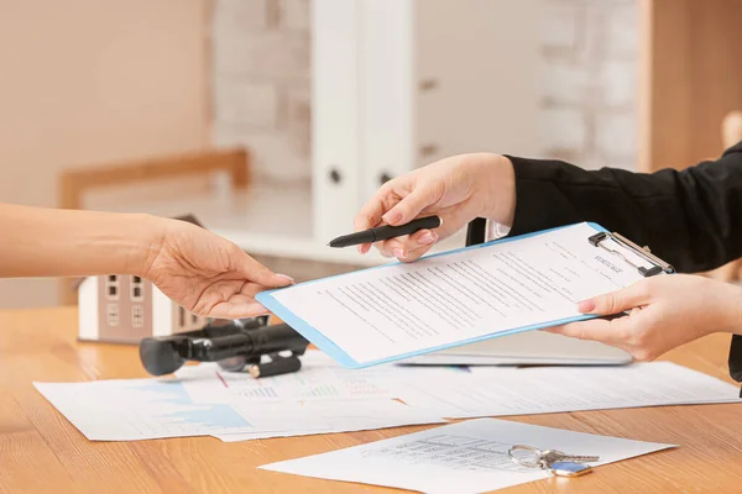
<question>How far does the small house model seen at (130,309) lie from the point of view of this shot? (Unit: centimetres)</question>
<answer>181.8 centimetres.</answer>
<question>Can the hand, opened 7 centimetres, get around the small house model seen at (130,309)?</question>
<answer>No.</answer>
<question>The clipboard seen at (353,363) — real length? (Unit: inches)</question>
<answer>11.9 inches.</answer>
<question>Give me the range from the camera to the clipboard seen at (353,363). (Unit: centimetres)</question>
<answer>143.1 centimetres.</answer>
